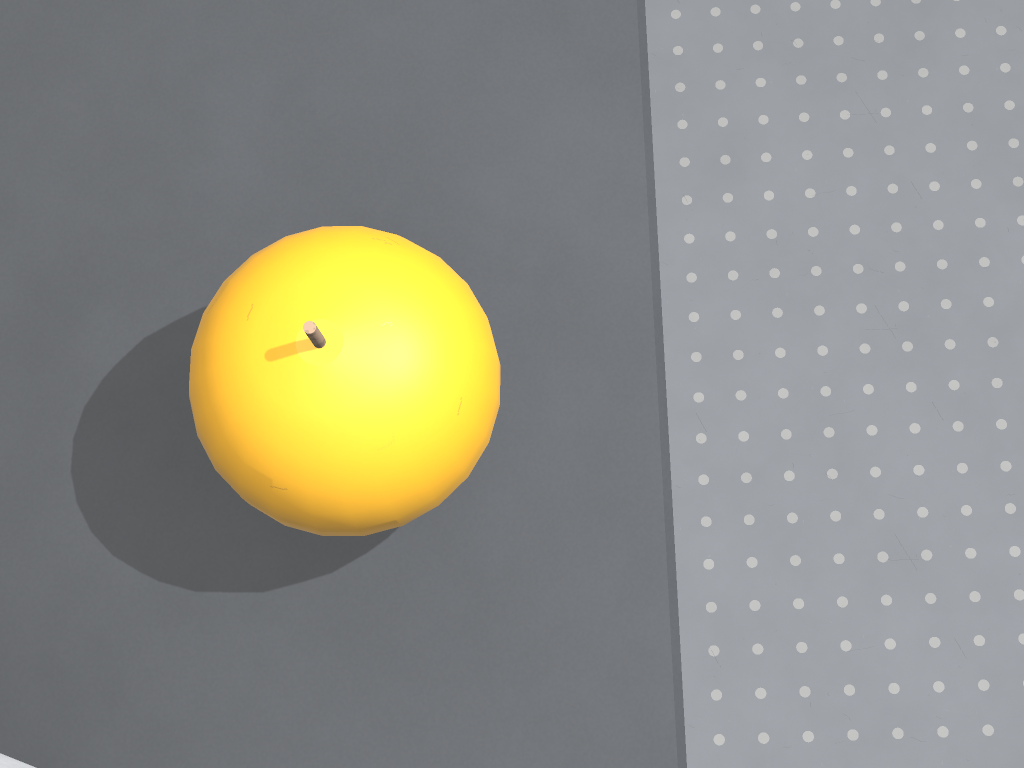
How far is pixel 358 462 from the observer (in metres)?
0.333

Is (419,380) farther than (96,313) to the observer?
No

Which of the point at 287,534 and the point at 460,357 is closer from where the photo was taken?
the point at 460,357

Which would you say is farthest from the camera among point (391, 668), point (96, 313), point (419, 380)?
point (96, 313)

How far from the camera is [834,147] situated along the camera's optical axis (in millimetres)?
1277

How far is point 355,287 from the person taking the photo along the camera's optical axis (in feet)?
1.102

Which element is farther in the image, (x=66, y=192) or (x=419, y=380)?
(x=66, y=192)

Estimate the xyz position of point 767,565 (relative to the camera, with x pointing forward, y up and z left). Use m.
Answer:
(1.203, -0.127, -0.178)

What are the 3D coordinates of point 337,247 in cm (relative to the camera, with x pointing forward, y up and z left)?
(34.3, 2.7, 3.5)

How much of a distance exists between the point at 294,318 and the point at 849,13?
1048mm

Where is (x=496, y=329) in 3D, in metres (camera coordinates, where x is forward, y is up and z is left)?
(0.392, 0.012, 0.004)

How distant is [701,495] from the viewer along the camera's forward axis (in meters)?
1.219

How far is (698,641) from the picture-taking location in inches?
47.00

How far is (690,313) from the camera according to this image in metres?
1.253

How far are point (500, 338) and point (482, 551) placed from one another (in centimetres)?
4.9

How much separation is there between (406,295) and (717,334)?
3.038 ft

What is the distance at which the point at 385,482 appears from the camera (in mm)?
337

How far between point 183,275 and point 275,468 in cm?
8.3

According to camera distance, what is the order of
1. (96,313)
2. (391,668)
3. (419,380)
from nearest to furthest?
1. (419,380)
2. (391,668)
3. (96,313)

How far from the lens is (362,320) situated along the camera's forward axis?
33.3 centimetres

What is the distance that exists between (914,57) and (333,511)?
3.419 ft

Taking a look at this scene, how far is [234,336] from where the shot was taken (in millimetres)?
338

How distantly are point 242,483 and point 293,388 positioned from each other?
2.6cm
